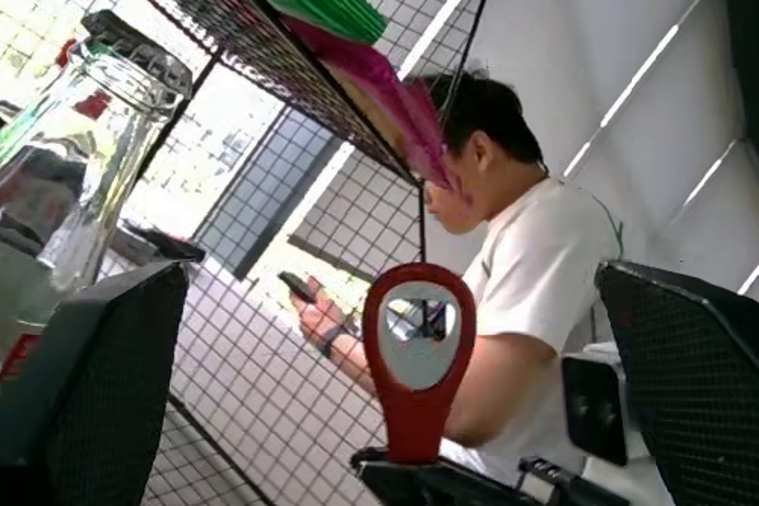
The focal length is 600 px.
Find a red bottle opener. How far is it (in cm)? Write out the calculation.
Pixel: (417, 370)
Edge pixels: (419, 264), (419, 462)
Size in pixels = 462 - 264 = 198 px
Real size ≈ 6.6 cm
Distance = focal length * real size / size in pixels = 600 * 6.6 / 198 = 20.0 cm
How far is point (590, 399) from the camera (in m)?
0.224
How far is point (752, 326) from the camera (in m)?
0.072
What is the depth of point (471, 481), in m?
0.200
